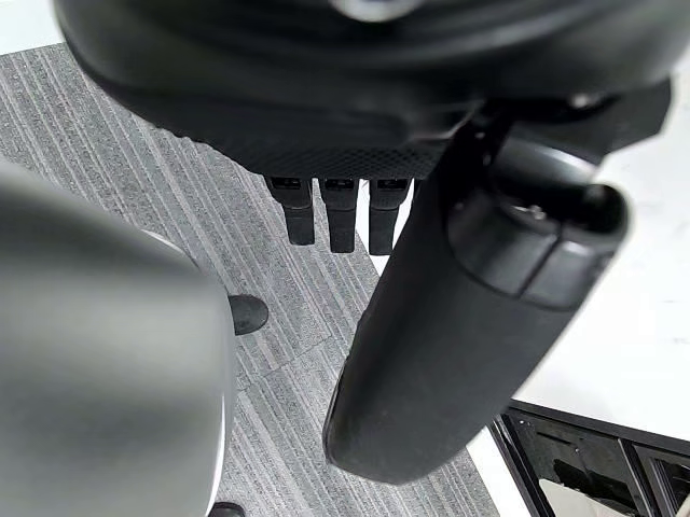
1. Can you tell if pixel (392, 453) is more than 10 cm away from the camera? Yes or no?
No.
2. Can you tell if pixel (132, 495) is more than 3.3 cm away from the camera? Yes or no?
Yes.
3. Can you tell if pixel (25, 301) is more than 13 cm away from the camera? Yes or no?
No.
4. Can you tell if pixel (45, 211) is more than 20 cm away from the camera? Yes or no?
No.
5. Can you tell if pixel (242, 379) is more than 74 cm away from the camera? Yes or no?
No.
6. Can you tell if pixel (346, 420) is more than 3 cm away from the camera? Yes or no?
Yes.
